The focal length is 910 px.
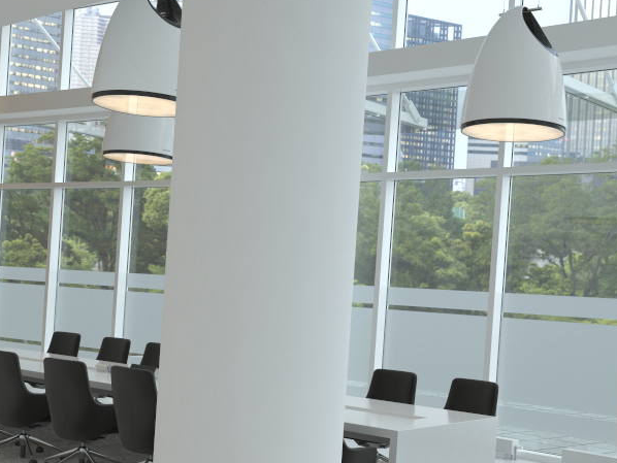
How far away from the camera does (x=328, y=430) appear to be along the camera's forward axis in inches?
118

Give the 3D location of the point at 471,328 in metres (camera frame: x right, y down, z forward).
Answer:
(1.89, 1.12, 10.52)

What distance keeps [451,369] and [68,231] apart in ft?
24.0

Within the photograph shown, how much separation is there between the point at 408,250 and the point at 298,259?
8.37 m

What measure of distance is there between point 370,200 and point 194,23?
8.63 m

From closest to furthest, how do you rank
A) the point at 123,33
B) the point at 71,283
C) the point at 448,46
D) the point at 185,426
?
the point at 185,426 < the point at 123,33 < the point at 448,46 < the point at 71,283

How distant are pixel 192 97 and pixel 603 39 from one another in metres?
7.22

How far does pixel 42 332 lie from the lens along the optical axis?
1494cm

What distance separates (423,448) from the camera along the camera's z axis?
6309mm

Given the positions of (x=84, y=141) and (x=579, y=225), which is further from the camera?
(x=84, y=141)

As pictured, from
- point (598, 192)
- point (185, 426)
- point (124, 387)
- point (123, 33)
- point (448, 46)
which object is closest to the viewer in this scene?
point (185, 426)

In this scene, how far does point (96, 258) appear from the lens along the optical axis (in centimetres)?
1463

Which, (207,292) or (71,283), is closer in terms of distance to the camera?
(207,292)

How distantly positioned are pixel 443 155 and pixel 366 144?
3.78 feet

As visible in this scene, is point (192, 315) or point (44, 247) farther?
point (44, 247)

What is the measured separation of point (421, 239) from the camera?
11.1m

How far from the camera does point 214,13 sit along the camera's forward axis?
301cm

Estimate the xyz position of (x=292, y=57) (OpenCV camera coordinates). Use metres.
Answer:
(-0.05, -0.55, 2.95)

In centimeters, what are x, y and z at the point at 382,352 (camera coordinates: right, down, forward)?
(92, 150, 1126)

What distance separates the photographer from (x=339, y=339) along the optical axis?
3.04 m

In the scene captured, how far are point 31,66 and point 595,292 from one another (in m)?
10.5

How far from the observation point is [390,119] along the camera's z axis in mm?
11358

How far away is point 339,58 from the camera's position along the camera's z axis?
9.93ft
